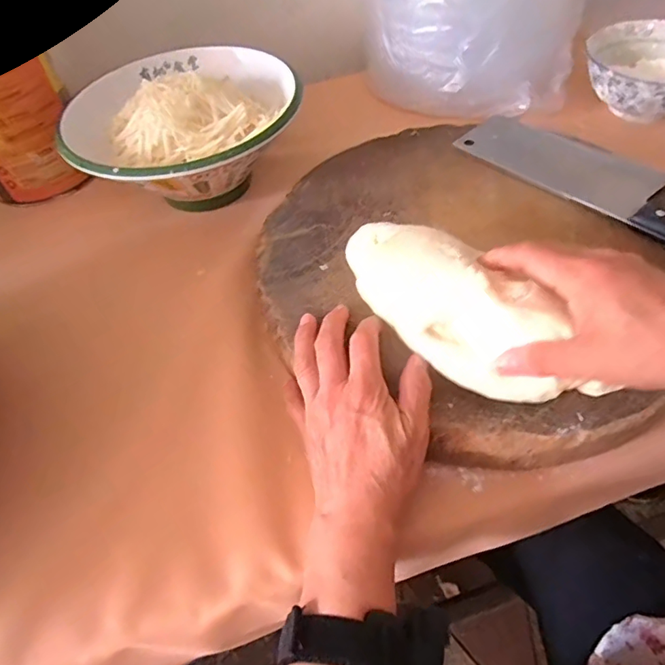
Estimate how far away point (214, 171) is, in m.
0.470
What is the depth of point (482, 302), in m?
0.298
